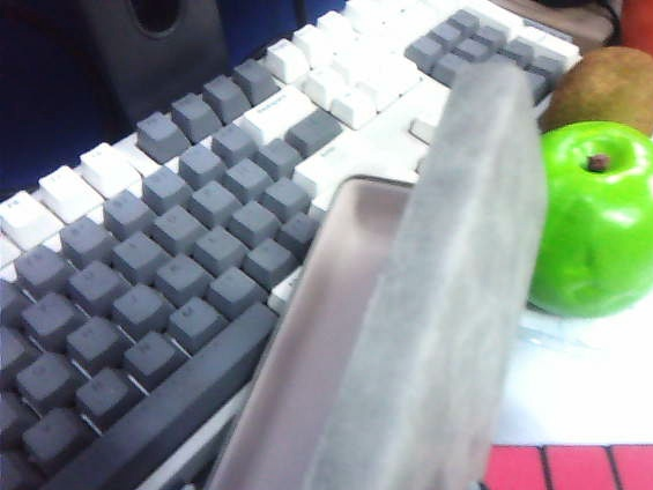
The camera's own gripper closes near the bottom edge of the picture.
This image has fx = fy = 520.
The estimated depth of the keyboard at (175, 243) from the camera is 21cm.
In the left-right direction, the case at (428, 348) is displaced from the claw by 2cm right.
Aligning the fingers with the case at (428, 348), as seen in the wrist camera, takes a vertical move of 2cm up.
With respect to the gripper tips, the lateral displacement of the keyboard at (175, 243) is 7cm left.
